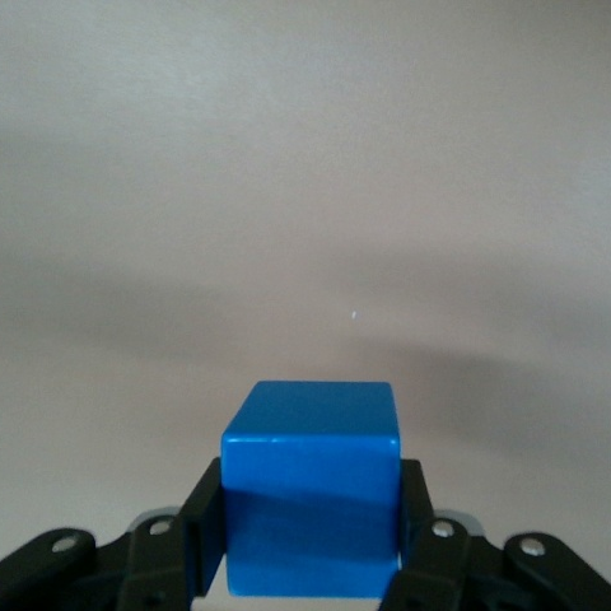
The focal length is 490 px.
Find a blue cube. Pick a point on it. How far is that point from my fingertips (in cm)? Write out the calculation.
Where the fingertips would meet: pixel (319, 486), depth ≈ 16.4 cm
Blue cube: pixel (312, 503), depth ≈ 13.3 cm
Ahead = object depth - fingertip depth = 13.3 - 16.4 = -3.1 cm
Right of the fingertips ≈ 0.0 cm
Down from the fingertips ≈ -0.7 cm
Straight-line distance = √(ahead² + right² + down²) = √((-3.1)² + 0.0² + (-0.7)²) = 3.2 cm
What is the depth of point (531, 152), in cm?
30.2
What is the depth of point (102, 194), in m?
0.32
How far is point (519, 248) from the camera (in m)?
0.32
